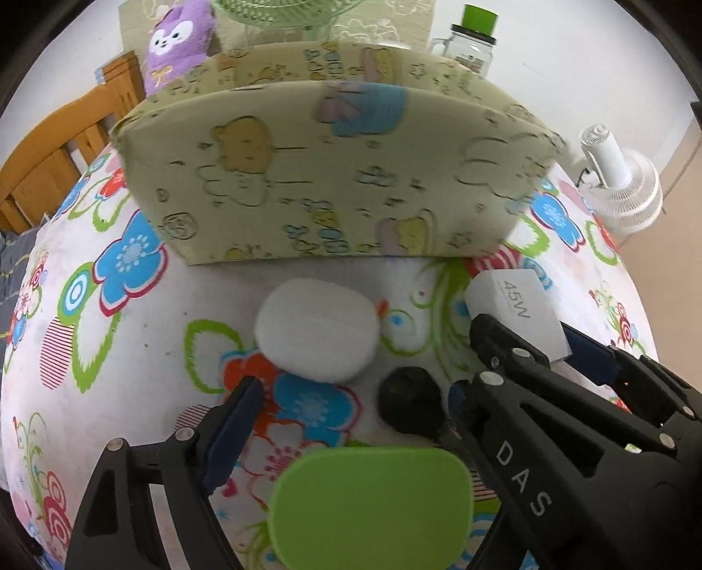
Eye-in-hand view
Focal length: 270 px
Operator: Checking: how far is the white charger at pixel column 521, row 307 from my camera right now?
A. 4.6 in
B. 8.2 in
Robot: A
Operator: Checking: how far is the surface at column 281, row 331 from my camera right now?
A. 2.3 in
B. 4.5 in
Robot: B
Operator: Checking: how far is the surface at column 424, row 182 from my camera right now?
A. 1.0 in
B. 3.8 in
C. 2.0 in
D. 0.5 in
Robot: B
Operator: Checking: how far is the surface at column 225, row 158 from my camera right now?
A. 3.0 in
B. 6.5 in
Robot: A
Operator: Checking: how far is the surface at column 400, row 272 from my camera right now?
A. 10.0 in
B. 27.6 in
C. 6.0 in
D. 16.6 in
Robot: C
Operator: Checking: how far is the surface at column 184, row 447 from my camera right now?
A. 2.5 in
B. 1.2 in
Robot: A
